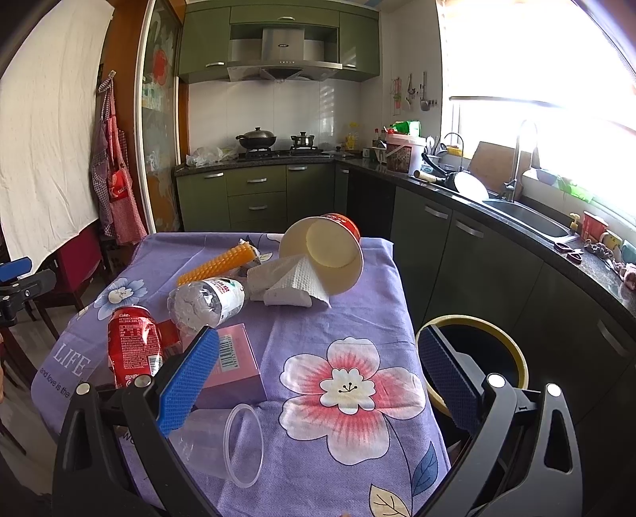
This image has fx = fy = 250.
* **the purple cardboard box or the paper towel farther away:** The paper towel.
* **true width of the paper towel:** 2.8 in.
* **range the dented red cola can near (x=135, y=352) to the purple cardboard box near (x=233, y=383):** 4.4 in.
* **lens-to-dented red cola can distance:** 7.5 in.
* **length estimate for the paper towel:** 4.5 in.
